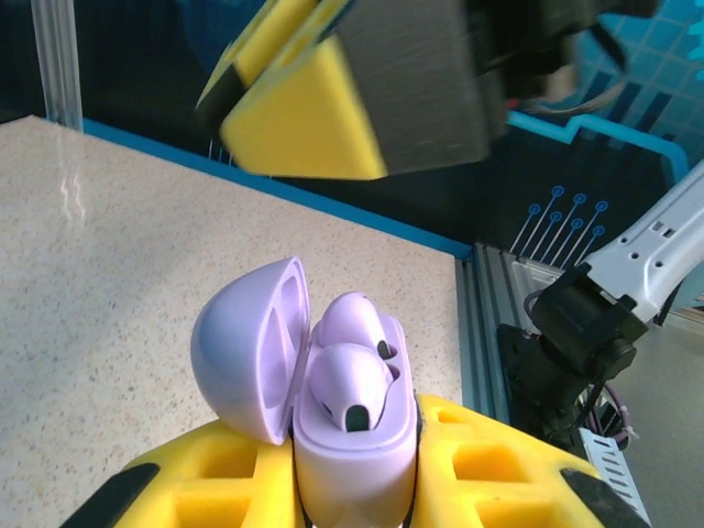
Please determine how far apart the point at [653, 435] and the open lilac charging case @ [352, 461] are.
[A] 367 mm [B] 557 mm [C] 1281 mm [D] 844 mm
B
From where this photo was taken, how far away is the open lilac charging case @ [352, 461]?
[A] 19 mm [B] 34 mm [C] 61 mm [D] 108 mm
C
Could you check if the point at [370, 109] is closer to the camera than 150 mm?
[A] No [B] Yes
B
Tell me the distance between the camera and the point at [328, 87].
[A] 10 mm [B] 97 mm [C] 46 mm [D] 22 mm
B
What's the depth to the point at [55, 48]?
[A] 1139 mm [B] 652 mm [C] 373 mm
B
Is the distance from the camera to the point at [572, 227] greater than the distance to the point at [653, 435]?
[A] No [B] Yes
B
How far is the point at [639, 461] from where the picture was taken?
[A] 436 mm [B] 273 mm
A
